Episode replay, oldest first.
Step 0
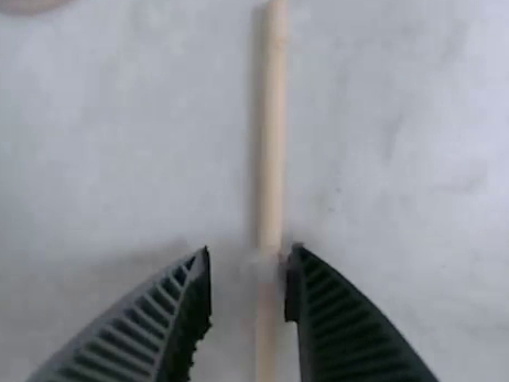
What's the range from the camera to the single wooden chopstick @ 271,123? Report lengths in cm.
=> 13.8
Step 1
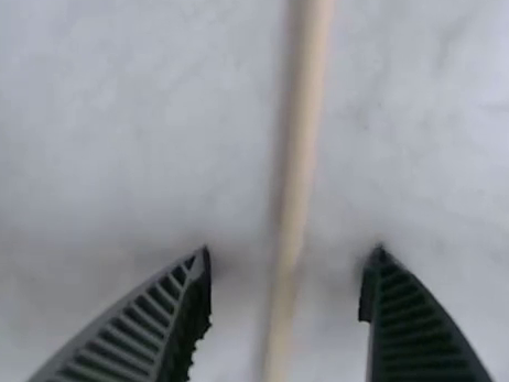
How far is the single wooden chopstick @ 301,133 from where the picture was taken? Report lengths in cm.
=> 12.2
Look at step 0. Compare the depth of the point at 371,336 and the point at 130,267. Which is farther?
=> point at 130,267
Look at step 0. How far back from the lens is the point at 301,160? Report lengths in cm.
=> 14.0
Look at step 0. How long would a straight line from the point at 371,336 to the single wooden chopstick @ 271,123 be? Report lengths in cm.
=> 6.4
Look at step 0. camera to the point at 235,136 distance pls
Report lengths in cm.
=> 13.9
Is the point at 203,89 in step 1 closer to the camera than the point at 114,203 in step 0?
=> Yes.
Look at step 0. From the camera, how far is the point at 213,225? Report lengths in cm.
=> 14.1
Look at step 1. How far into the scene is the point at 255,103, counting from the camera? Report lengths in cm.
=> 11.9
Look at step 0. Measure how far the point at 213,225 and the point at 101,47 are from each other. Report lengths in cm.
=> 5.9
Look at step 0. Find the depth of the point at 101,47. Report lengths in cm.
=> 13.6
